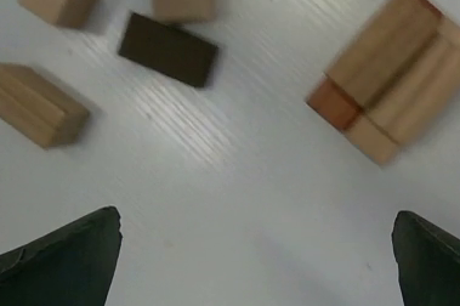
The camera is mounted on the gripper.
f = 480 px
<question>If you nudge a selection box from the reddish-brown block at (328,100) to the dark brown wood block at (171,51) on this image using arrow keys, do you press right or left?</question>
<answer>left</answer>
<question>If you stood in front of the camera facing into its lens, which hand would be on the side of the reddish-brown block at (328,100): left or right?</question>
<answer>left</answer>
